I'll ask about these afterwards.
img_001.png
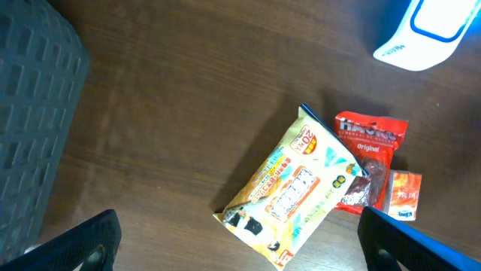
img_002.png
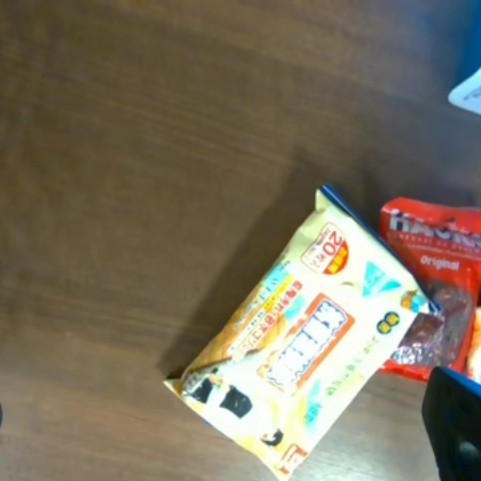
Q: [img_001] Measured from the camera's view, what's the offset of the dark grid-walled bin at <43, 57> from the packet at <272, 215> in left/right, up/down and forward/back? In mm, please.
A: left: 239, up: 190 and back: 109
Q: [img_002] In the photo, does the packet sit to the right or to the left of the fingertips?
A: right
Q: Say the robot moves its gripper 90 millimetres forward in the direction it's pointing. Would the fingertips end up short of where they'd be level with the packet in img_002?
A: yes
